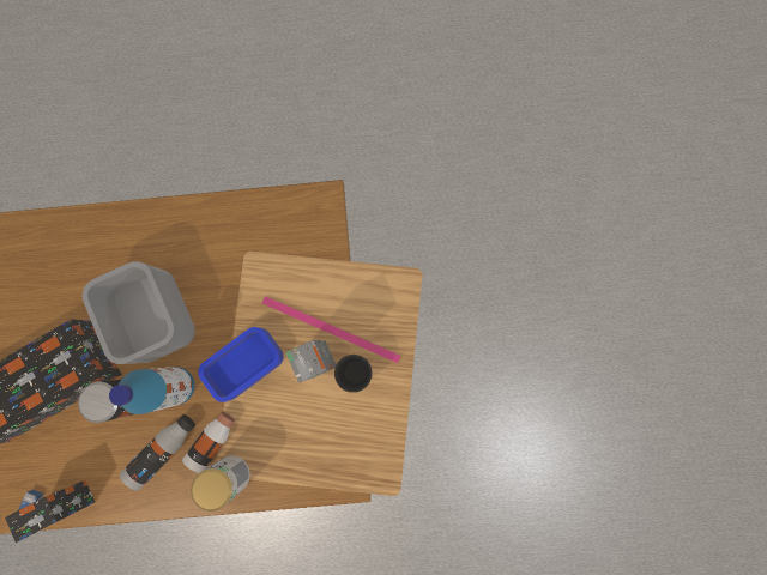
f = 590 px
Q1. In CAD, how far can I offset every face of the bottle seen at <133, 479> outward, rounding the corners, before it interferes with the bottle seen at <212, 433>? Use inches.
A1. 0.6

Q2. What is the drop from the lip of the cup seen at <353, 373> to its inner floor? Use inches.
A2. 2.4

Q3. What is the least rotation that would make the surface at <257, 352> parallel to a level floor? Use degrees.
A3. 0

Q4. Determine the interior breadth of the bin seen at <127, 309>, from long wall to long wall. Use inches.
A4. 4.2

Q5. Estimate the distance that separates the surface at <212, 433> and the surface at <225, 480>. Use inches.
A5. 4.4

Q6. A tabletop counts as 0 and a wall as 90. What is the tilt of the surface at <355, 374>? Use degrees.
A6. 0

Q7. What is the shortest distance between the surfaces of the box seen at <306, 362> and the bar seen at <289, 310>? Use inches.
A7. 0.6

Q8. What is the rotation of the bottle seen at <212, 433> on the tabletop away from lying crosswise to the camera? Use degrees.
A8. 55

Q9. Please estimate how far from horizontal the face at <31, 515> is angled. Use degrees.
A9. 0

